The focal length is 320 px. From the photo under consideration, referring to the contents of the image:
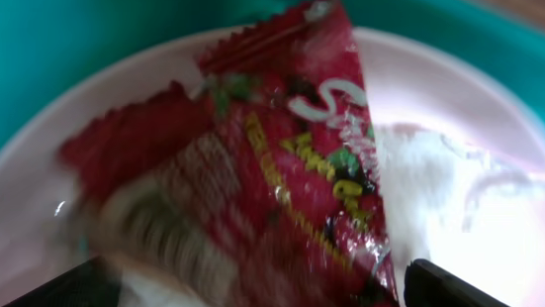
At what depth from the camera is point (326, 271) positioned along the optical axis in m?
0.08

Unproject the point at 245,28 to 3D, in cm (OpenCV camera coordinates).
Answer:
(-0.8, -3.5, 9.1)

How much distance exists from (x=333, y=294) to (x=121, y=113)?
78mm

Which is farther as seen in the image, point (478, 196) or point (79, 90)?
point (478, 196)

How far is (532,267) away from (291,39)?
125mm

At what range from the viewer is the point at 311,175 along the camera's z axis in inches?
3.43

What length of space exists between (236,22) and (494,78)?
0.265 feet

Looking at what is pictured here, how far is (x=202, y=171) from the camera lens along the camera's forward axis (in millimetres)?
88

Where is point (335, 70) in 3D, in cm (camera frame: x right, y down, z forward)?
(1.7, -2.2, 8.7)

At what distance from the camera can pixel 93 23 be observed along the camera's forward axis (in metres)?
0.09

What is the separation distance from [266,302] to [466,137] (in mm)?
83

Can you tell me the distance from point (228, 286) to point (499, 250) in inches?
3.92

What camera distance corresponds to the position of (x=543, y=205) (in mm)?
118

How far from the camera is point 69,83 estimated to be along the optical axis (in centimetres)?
9.3

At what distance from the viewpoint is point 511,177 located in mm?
112

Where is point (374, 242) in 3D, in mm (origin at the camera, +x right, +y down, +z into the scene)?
(28, 24, 87)

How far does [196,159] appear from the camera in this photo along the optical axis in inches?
3.47

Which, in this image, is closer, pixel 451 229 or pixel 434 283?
pixel 434 283

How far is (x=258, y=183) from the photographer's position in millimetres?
87

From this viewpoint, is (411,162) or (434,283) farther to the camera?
(411,162)

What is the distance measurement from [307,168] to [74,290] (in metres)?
0.06
